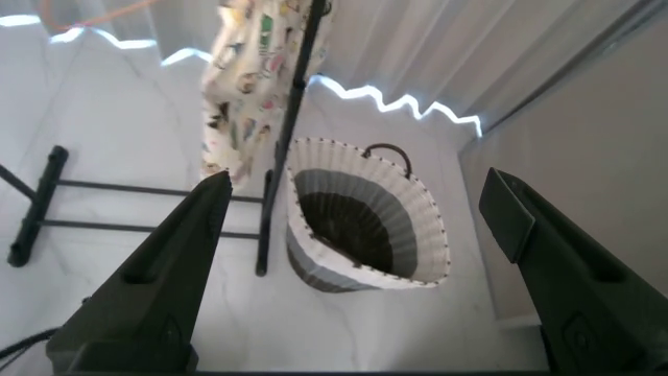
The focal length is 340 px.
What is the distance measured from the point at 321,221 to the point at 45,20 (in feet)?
4.18

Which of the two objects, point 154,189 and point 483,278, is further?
point 483,278

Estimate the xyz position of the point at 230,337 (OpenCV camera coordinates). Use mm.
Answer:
(-313, 482, 1056)

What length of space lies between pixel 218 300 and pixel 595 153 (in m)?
1.34

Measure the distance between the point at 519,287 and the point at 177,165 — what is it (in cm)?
137.4

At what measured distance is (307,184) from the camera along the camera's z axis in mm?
1122

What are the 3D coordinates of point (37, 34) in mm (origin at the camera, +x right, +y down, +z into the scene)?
(-1130, -579, 1292)

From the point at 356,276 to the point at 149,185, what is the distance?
80.3 cm

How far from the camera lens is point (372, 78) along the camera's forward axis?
1.56 m

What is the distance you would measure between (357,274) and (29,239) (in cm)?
97.7

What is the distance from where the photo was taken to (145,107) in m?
1.30

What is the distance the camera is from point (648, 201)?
951 millimetres

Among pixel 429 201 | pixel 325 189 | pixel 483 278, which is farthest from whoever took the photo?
pixel 483 278

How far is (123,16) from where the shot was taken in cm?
127.9

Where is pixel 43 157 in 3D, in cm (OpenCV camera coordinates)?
(-96.7, -9.4, 112.7)

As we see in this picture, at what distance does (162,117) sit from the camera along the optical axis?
1302 mm

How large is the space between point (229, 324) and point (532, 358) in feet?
3.93

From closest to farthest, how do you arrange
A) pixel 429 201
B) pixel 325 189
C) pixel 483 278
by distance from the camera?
pixel 429 201 < pixel 325 189 < pixel 483 278

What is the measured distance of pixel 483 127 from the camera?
67.05 inches

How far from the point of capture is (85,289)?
99.9 cm

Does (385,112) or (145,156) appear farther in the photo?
(385,112)

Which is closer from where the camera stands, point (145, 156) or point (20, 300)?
point (20, 300)

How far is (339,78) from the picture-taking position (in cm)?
154.0
